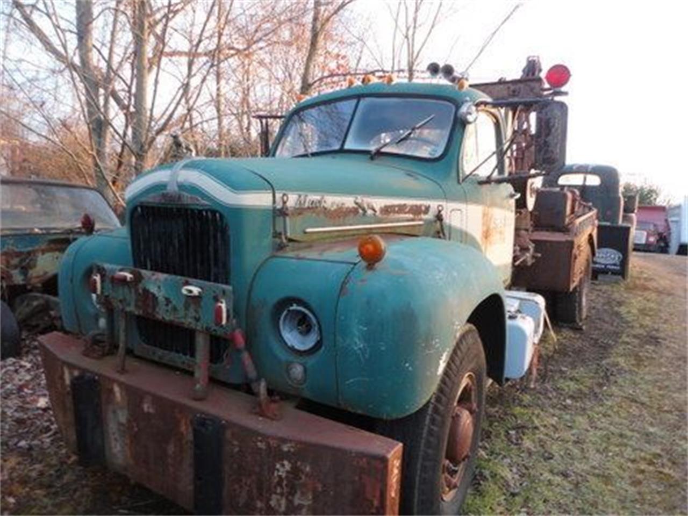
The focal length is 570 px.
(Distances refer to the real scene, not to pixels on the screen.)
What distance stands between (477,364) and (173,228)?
164 cm

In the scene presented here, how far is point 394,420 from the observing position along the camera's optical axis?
2492 millimetres

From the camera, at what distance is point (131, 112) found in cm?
866

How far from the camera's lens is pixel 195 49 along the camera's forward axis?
847 cm

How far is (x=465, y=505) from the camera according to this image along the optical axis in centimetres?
321

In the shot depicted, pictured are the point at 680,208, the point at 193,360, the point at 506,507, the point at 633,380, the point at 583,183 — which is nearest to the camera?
the point at 193,360

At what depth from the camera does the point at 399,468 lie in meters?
2.19

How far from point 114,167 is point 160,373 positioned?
726cm

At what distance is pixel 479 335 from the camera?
3.17 meters

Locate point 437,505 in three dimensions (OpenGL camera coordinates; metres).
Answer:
(0.43, -1.12, -2.60)

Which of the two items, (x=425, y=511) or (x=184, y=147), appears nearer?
(x=425, y=511)

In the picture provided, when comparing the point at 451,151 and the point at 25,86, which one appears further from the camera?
the point at 25,86

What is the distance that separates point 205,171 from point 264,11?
7585 millimetres

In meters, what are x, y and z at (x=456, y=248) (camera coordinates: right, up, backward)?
(0.59, 0.05, -3.03)

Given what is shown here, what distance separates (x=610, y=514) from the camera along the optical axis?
10.4ft

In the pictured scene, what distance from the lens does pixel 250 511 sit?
2.30 meters

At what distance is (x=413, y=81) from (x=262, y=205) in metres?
2.22

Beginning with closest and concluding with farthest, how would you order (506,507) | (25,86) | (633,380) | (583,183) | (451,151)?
(506,507) → (451,151) → (633,380) → (25,86) → (583,183)

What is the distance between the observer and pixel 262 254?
2568 mm

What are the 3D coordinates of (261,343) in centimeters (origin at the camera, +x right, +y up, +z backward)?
(-35, -37, -247)

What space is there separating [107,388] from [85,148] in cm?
699

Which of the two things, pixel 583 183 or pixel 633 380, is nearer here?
pixel 633 380

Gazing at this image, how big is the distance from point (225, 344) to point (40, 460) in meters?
1.77
